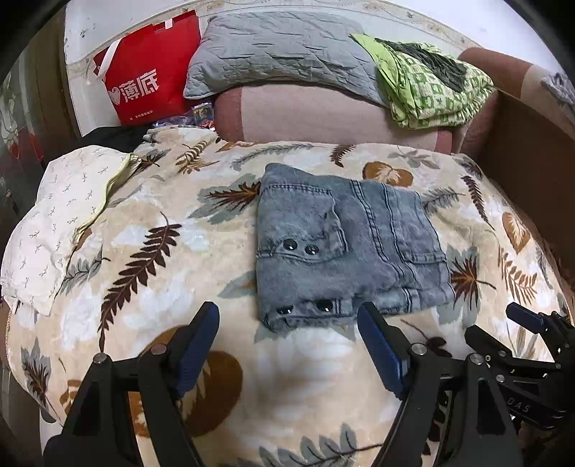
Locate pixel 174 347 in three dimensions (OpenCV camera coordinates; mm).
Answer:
(-44, 40, 73)

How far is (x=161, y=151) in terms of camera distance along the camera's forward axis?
49.4 centimetres

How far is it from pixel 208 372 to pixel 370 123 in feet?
2.195

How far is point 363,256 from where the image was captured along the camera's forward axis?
209 mm

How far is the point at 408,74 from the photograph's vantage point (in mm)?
391

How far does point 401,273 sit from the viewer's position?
19.4cm

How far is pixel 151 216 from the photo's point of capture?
0.303 m

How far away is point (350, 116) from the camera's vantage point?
525 mm

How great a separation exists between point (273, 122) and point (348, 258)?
0.501 meters

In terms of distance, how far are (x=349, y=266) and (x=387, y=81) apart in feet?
1.828

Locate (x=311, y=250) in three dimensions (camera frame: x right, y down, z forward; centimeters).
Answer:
(2.4, 0.3, 21.7)

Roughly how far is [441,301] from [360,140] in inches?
20.70

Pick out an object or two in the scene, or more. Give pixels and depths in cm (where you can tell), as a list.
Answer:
- brown cardboard wall (531, 151)
- red shopping bag (143, 83): 37.6 cm
- leaf-patterned blanket (179, 259): 26.3 cm
- pink bolster (323, 115): 52.8 cm
- green patterned folded cloth (431, 83): 37.8 cm
- white pillow (60, 215)

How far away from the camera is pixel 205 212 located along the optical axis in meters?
0.328

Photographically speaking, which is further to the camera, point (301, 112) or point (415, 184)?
point (301, 112)

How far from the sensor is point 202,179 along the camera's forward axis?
0.403 metres

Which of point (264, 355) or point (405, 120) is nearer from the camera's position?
point (264, 355)

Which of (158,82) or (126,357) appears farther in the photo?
(158,82)
